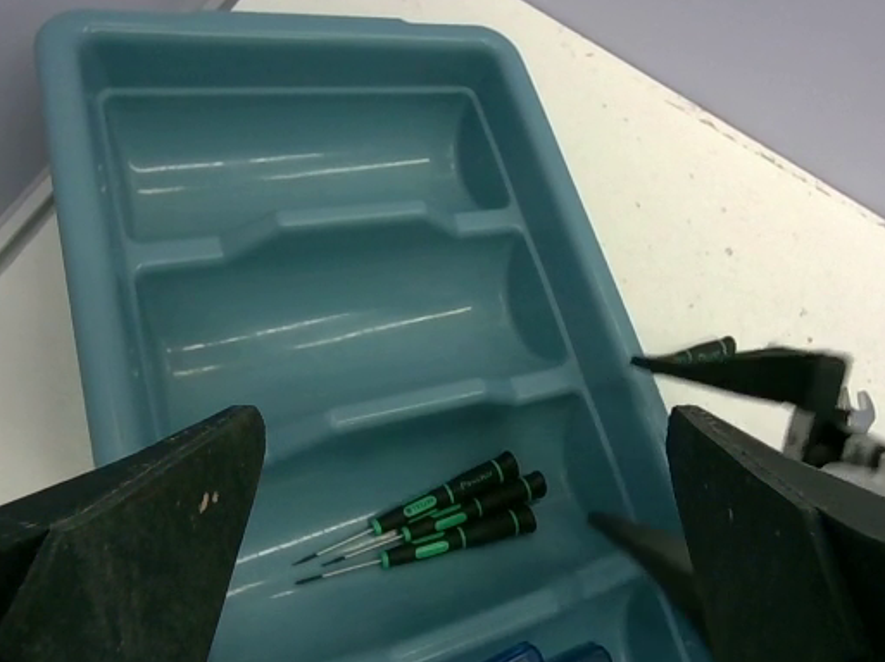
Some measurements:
the teal-blue tray at <325, 228> side relative to gripper (left/right): left
the teal-blue tray at <325, 228> offset from the gripper tips along pointing direction (millimeters): 222
end effector tip to the thin black-handled screwdriver at <516, 521> distance (millimeters): 285
